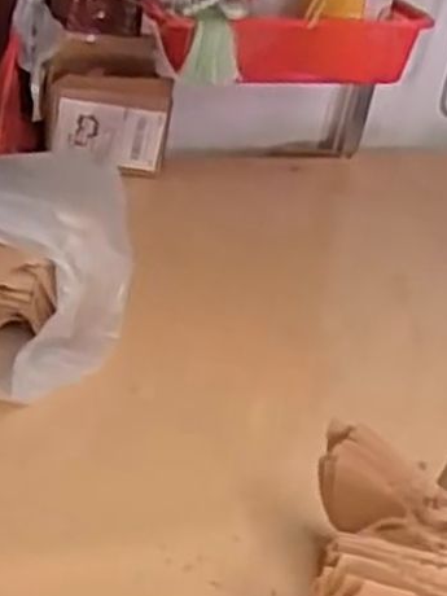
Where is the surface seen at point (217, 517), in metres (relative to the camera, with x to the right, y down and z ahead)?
(-0.005, 0.160, 0.720)

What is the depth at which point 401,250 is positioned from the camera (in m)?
1.223

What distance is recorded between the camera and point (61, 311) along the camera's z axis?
0.793m

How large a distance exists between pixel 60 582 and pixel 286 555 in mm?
161

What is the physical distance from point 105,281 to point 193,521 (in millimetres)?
221

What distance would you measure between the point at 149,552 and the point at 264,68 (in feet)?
1.972

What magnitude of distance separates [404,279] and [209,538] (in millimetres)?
591

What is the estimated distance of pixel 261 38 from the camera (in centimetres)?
105.0

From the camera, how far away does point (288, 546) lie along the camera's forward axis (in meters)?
0.701

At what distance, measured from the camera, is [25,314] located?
0.849 meters

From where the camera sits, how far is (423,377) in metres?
1.097

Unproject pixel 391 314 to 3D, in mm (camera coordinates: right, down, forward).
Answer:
(193, 19, 1170)

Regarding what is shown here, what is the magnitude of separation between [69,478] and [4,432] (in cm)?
7.3

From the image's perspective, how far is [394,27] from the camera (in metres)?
1.087

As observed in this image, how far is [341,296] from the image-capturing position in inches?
47.40

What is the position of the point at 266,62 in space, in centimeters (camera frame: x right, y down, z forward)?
(4.5, -25.5, 107.8)

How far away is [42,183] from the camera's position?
92.4 cm

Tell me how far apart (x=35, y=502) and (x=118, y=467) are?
0.289 feet
